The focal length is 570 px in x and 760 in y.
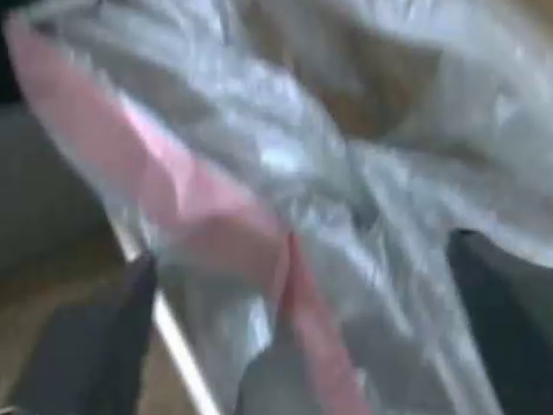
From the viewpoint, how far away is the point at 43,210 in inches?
26.73

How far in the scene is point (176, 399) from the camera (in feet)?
2.041

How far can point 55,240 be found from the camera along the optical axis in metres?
0.711

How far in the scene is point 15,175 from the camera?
63.4 centimetres

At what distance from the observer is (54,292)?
2.291ft

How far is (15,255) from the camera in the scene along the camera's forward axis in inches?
27.11
